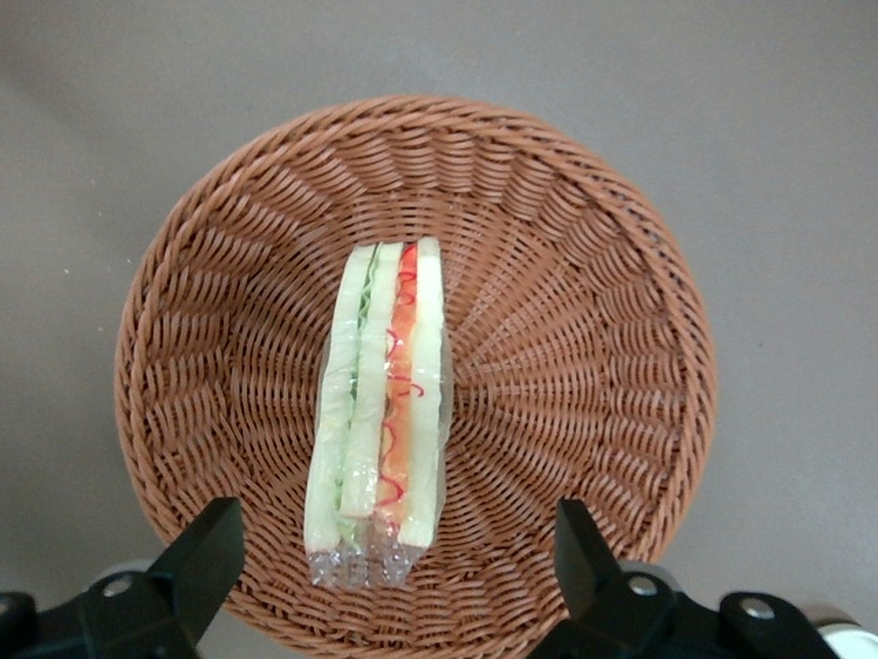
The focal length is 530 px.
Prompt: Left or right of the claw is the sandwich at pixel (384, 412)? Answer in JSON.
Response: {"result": "left"}

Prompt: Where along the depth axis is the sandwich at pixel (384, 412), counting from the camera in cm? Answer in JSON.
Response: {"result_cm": 21.3}

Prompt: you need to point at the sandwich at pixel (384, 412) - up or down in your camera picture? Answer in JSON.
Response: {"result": "up"}

